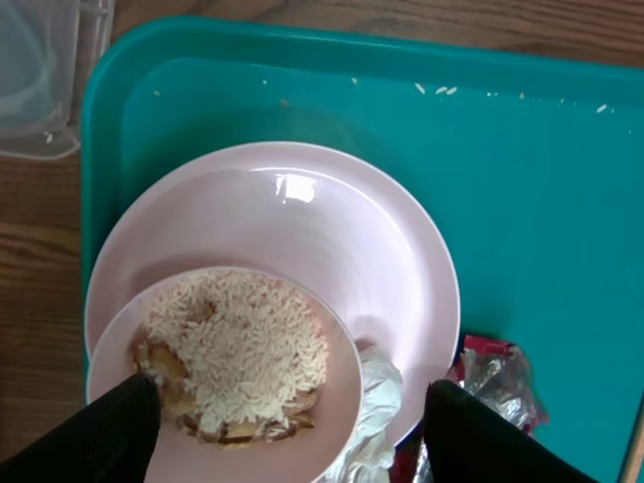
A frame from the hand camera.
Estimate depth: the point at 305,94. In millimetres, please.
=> about 215 mm
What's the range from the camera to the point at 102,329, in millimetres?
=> about 202 mm
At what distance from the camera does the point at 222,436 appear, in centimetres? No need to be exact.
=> about 21 cm
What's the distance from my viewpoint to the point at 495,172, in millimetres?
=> about 240 mm
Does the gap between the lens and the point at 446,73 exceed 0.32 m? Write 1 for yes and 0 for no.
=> 0
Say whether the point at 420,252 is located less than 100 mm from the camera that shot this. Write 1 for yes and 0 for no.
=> 0
